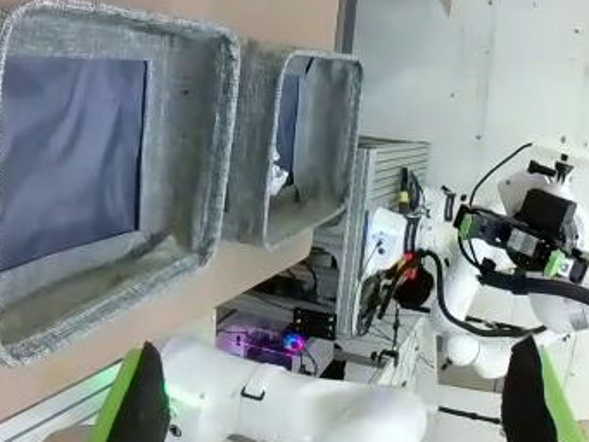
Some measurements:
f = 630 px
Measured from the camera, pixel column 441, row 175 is 343.7 centimeters away.
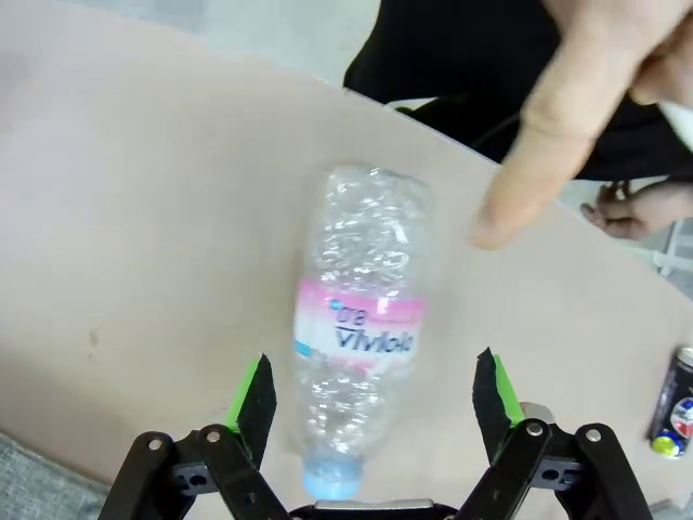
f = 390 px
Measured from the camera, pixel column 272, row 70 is 18.3 centimeters away.
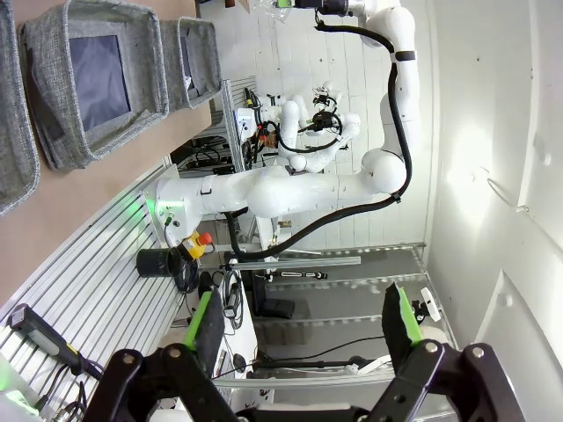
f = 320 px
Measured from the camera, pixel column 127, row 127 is 50.7 centimeters away.
